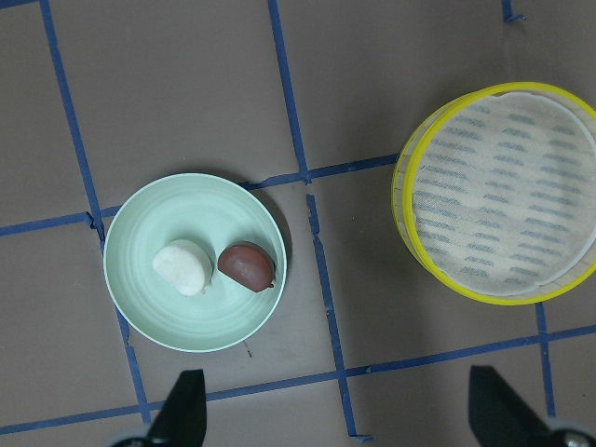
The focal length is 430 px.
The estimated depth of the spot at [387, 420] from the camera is 522 mm.
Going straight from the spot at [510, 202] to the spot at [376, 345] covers 219 mm.
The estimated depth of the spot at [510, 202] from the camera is 460 mm.
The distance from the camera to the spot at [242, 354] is 515 mm.
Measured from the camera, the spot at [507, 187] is 459 mm away.
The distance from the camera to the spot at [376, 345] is 511 mm.
